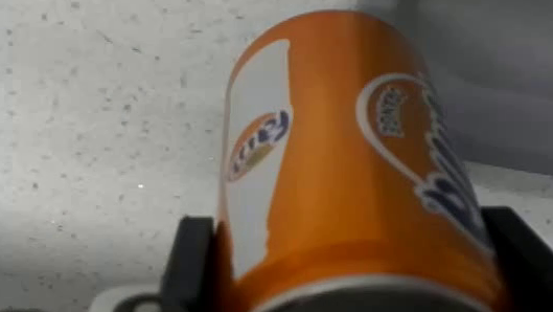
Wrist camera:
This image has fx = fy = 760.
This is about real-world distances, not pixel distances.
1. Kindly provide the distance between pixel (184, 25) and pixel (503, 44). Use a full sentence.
Measured point to point, pixel (184, 25) and pixel (503, 44) are 10.3 cm apart.
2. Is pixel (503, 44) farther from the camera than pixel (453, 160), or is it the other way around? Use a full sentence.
Given pixel (503, 44) and pixel (453, 160), the farther one from the lens is pixel (503, 44).
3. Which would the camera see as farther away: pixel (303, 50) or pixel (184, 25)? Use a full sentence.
Of pixel (303, 50) and pixel (184, 25), the one farther from the camera is pixel (184, 25).
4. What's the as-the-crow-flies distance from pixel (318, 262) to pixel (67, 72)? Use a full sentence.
The distance of pixel (318, 262) from pixel (67, 72) is about 16.0 cm.
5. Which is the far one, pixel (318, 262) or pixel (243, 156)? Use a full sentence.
Between pixel (318, 262) and pixel (243, 156), the one lying at greater depth is pixel (243, 156).
